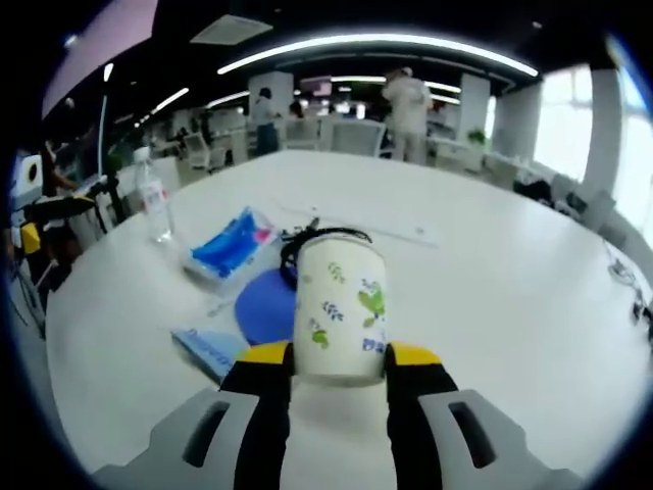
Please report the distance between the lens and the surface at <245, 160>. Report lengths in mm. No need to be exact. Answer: 3632 mm.
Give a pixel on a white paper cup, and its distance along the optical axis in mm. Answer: <340, 306>, 105 mm
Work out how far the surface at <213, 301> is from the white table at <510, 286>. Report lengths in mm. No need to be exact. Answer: Roughly 389 mm.
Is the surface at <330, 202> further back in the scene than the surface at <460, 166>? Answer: No
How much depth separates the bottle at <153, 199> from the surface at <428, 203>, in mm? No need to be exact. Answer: Depth difference is 188 mm.
